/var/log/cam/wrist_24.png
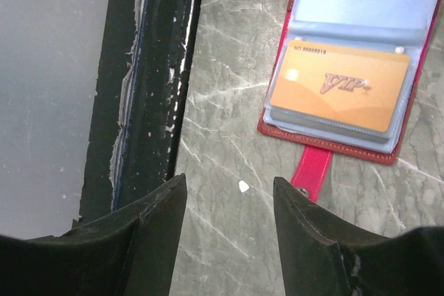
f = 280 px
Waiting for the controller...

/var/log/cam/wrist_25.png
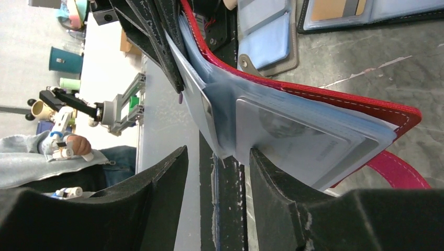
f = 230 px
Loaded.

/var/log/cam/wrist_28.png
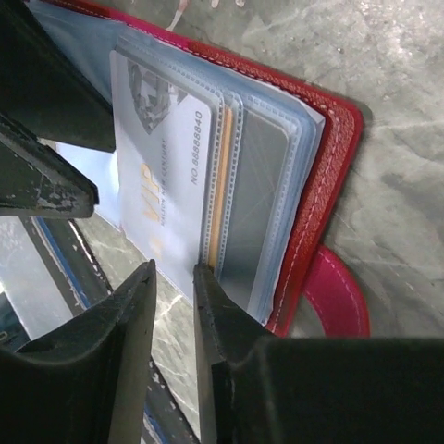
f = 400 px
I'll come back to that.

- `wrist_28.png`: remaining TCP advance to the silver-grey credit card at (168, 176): 1.8 centimetres
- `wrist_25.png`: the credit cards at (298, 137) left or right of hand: Right
